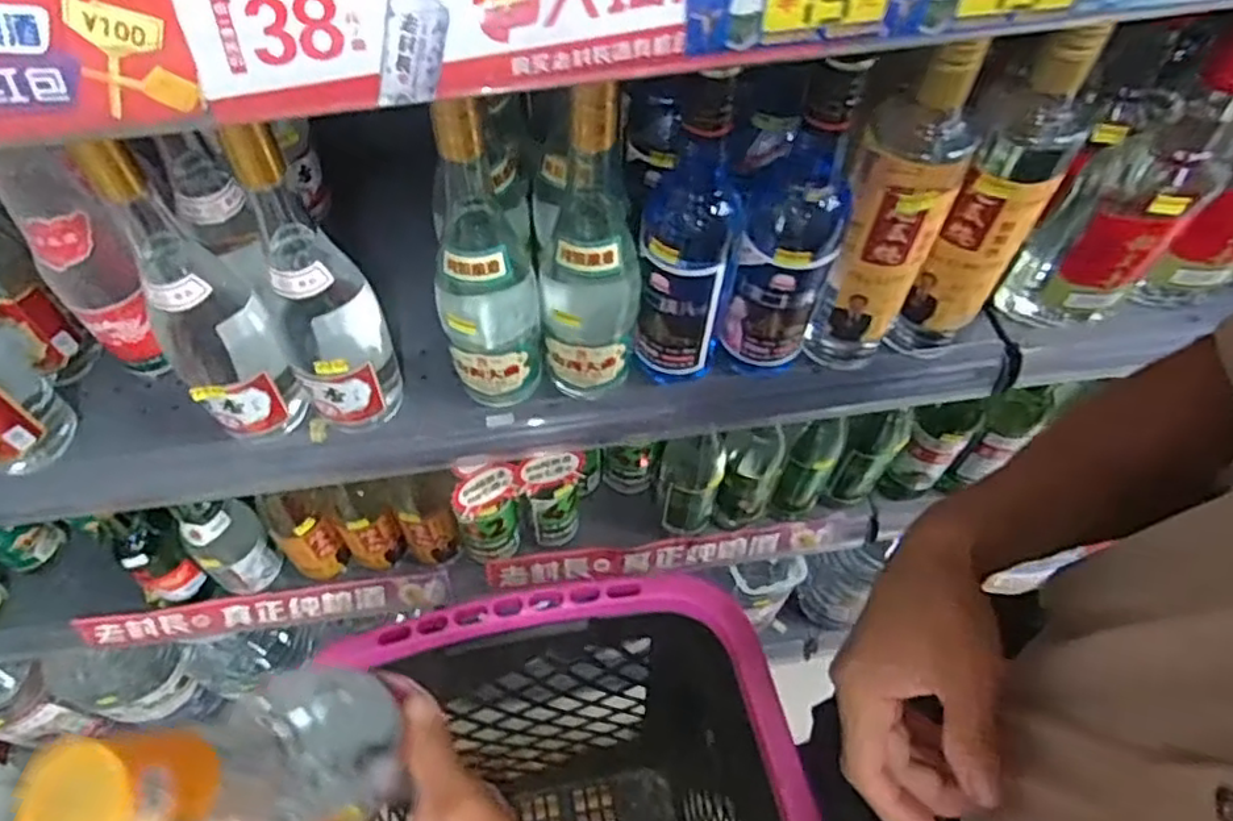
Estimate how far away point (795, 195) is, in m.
0.476
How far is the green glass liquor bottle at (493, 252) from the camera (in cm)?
50.8
